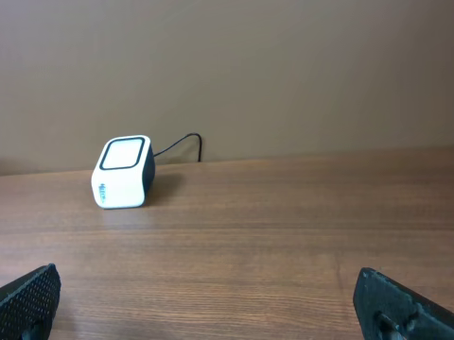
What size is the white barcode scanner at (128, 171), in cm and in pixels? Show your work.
Actual size ≈ 10.3 cm
Opposite edges: (93, 171), (154, 171)
Size in pixels = 154 - 93 = 61 px
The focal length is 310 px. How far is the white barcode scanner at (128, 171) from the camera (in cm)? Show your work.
Depth = focal length · actual size / size in pixels = 310 · 10.3 / 61 = 52.3 cm
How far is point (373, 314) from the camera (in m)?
0.084
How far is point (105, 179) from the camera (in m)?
0.501
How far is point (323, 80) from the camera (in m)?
0.547
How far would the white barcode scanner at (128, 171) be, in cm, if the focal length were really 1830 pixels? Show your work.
Depth = focal length · actual size / size in pixels = 1830 · 10.3 / 61 = 309.0 cm
